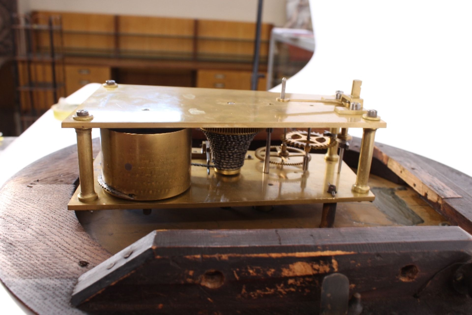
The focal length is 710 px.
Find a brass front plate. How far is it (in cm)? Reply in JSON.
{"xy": [208, 110], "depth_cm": 44.9}
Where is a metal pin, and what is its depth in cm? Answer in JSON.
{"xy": [267, 151], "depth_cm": 47.7}
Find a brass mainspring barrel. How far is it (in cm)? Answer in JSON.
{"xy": [146, 162], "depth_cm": 43.6}
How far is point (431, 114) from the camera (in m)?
0.536
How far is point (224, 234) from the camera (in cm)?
39.6
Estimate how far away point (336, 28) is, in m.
0.630
